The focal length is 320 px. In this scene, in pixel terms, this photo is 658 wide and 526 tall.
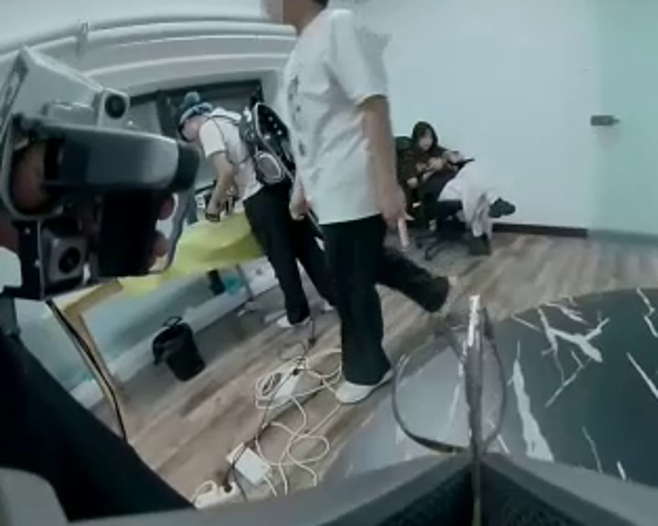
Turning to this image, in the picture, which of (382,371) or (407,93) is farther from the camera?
(407,93)

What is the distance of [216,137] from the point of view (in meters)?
1.700

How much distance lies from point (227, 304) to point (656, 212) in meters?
3.476

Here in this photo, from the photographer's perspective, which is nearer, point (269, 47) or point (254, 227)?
point (254, 227)

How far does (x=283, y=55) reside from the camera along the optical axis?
2.759m

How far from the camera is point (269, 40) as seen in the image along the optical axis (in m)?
2.559

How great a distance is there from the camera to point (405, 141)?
2703 millimetres

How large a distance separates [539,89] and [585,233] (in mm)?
1268

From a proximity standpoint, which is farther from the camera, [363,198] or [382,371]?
[382,371]

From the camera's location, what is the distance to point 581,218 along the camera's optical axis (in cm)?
199.9

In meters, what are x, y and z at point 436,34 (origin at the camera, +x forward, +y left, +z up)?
(2.452, -0.773, 2.075)

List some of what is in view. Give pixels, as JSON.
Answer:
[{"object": "thin wire-framed glasses", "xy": [468, 363]}]

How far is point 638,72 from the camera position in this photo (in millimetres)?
1324

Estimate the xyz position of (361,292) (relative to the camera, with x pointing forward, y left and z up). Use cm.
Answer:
(117.1, -11.4, -10.6)

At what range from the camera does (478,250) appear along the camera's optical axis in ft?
7.668

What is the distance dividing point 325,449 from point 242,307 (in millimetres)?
1704

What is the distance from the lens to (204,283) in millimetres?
2864

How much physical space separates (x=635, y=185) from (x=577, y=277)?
3.163 feet
